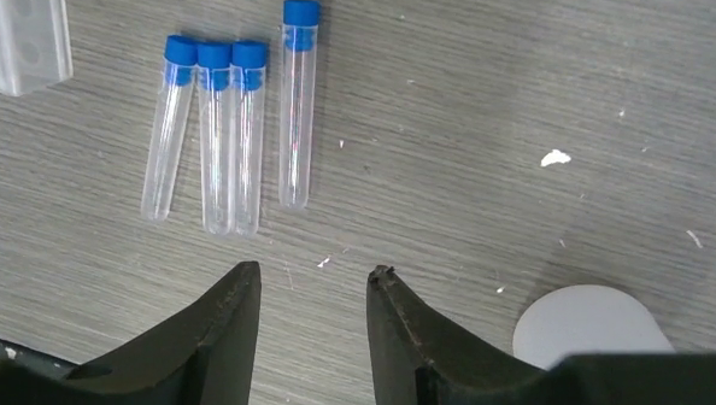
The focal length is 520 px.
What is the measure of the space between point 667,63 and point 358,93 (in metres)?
0.108

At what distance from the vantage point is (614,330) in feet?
0.644

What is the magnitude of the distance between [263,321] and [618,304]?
0.158 meters

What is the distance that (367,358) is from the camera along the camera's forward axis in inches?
10.19

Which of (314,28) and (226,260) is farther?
(226,260)

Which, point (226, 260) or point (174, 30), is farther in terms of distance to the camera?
point (226, 260)

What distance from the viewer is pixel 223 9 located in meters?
0.196

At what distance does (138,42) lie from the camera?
20.5 cm

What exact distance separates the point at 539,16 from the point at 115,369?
0.175 metres

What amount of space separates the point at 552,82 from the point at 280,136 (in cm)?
10.5

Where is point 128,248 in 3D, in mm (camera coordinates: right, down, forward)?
(-113, 23, 248)

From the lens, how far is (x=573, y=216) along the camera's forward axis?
216 mm

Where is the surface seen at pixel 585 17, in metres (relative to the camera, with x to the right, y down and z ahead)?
(0.078, -0.063, 0.185)

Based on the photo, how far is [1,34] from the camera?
6.84 inches

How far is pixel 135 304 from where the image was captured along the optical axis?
26.2cm

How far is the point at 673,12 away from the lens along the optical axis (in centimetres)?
18.2

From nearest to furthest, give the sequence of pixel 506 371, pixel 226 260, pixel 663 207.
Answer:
pixel 506 371
pixel 663 207
pixel 226 260

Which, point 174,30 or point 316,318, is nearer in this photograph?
point 174,30

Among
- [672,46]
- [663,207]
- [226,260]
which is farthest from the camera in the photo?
[226,260]

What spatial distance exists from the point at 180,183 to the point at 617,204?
181 mm

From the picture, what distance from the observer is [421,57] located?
196 millimetres

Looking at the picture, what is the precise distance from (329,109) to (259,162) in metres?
0.037

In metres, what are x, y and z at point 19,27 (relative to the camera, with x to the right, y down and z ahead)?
(-0.121, -0.063, 0.177)
